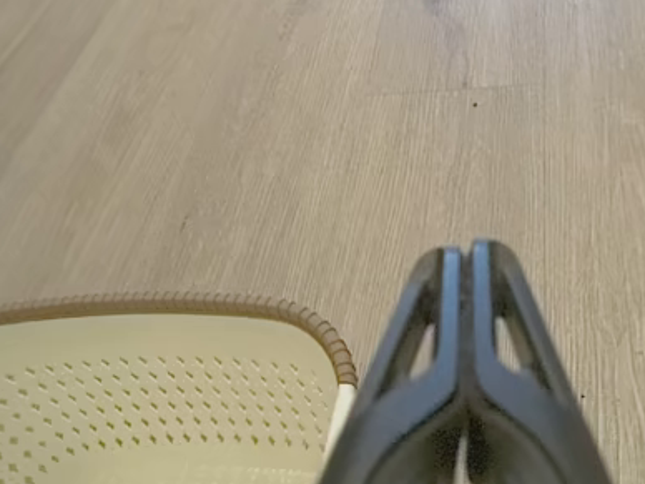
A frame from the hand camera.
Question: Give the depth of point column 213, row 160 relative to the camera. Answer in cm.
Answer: 85.0 cm.

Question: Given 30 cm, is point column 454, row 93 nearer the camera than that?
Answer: No.

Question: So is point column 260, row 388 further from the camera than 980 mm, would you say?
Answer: No.

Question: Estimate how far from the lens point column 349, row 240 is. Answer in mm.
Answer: 730 mm.

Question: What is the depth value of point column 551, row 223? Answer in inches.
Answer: 26.7 in.

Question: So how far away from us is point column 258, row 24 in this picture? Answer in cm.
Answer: 99.1 cm.

